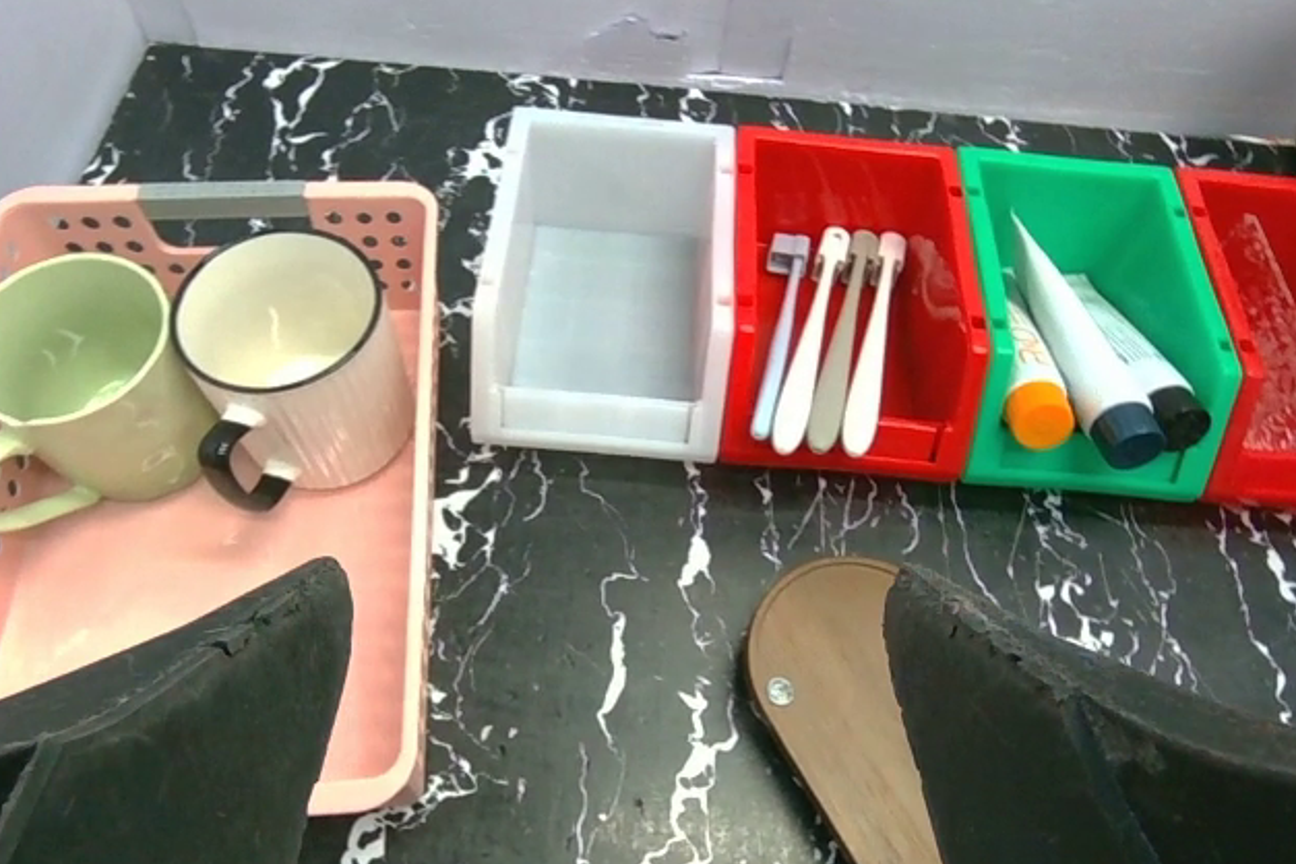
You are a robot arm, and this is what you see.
(1) What's the minimum gripper opening that fits around the white mug @ (284,340)? (in meters)
Solution: 0.08
(2) Tell me the distance from the viewpoint to the white mug @ (284,340). (in meters)
Solution: 0.41
(3) Along whichever side is longest, how long is the white mug @ (284,340)? (in meters)
Solution: 0.12
(4) Depth estimate for the tube @ (1113,406), please. (in meters)
Solution: 0.41
